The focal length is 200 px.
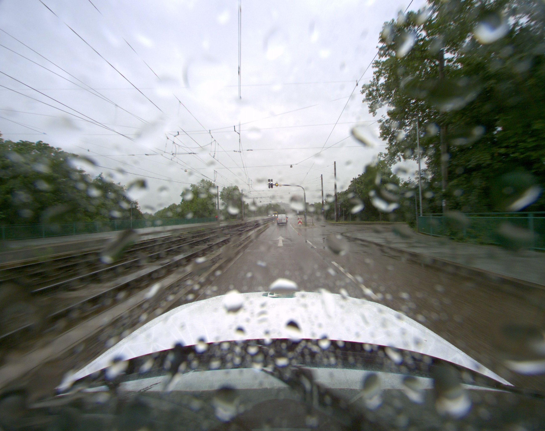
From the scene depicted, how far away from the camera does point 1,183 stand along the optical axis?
16.2 meters

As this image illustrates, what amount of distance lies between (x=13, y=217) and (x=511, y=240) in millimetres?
33346

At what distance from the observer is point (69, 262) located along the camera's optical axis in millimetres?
7613

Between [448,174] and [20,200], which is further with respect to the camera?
[20,200]

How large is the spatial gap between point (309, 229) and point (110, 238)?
18.0 meters

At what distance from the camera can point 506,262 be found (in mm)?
5476

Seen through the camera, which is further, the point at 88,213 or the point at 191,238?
the point at 88,213

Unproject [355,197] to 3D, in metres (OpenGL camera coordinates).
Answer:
(18.96, 4.01, -48.84)

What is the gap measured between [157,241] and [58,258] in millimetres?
5127

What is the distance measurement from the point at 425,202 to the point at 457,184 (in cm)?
387

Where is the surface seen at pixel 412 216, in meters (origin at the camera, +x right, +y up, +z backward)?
(11.37, -0.21, -17.09)

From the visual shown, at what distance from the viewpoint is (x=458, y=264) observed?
5541mm

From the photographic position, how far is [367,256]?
7.41m

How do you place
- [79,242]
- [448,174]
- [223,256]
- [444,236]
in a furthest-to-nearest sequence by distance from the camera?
[79,242] > [448,174] > [444,236] > [223,256]

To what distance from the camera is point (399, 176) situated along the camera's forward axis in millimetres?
36467

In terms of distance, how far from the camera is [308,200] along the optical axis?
24619 millimetres

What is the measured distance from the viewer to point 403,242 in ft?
32.5

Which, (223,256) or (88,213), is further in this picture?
(88,213)

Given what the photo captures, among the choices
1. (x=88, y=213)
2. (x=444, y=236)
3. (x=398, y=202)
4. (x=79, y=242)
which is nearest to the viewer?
(x=444, y=236)

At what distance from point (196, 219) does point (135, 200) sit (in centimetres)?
2022

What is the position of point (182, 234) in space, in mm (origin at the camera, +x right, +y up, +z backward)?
(-8463, -1759, -18403)

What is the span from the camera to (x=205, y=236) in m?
16.0

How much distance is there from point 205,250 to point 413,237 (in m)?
11.3
